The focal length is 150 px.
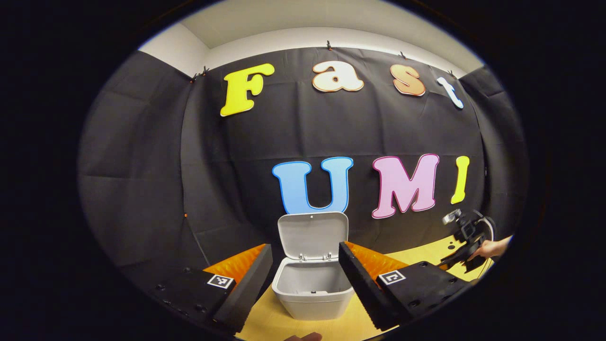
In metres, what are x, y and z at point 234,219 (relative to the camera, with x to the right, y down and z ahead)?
(-0.354, 0.272, 0.692)

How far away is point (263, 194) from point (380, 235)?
61.6 cm

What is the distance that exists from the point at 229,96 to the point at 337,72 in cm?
56.6

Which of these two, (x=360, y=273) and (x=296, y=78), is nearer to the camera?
(x=360, y=273)

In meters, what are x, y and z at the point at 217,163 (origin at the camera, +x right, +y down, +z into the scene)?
(-0.420, -0.055, 0.658)

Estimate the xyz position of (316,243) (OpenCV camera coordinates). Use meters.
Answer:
(0.041, 0.236, 0.408)

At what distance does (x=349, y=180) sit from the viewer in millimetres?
602

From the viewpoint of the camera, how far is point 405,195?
1.835ft

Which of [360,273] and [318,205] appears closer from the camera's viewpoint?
[360,273]

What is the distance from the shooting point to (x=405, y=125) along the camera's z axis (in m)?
0.533

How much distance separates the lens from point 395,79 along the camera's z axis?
0.515 m

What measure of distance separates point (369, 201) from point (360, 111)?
44.8 centimetres

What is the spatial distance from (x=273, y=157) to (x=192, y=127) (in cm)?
48.2

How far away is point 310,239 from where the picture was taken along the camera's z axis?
0.405 meters

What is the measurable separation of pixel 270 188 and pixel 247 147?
0.231m

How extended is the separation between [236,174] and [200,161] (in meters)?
0.211

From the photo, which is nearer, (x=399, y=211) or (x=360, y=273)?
(x=360, y=273)

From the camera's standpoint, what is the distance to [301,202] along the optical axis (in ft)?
2.070

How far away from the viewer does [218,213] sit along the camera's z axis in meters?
0.652

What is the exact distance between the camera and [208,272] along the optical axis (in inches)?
2.61

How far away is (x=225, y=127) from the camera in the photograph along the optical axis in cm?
64.8
